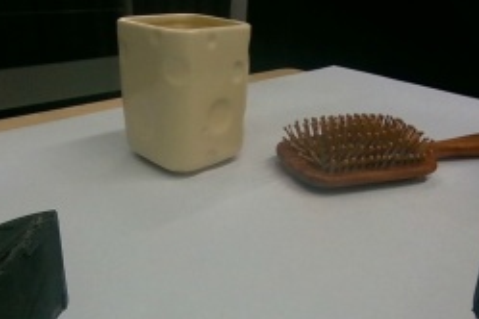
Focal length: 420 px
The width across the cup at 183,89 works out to 99 millimetres.
